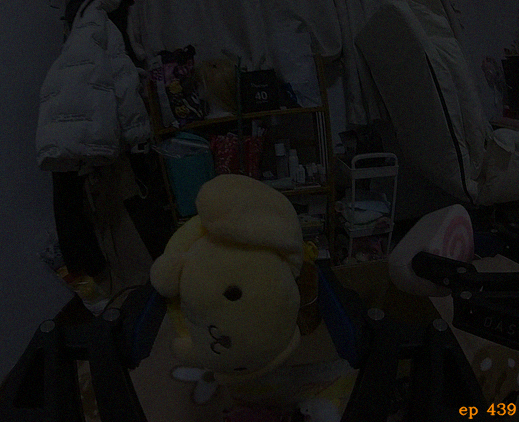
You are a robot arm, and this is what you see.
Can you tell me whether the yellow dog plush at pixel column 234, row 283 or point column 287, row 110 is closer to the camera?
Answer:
the yellow dog plush at pixel column 234, row 283
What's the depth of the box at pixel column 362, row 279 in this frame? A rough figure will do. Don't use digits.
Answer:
thirty-two centimetres
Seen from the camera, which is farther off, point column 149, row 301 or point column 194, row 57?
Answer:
point column 194, row 57
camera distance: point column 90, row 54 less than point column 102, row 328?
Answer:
no
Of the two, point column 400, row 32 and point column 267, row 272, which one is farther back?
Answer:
point column 400, row 32
